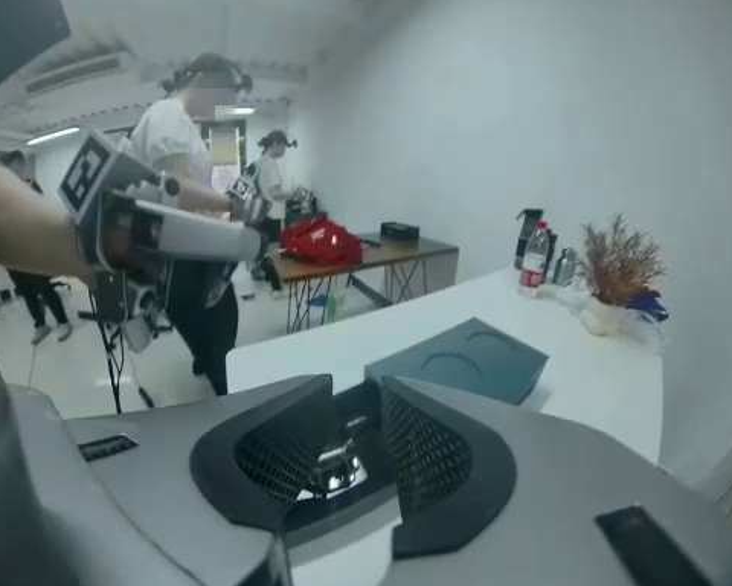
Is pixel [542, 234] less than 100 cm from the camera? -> yes
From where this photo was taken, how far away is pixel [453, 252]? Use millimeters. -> approx. 1531 mm
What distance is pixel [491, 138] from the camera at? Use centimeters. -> approx. 107.8 cm
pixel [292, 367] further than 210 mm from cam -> yes
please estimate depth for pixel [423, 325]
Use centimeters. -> approx. 56.6 cm
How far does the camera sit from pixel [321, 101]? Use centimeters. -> approx. 269.7 cm
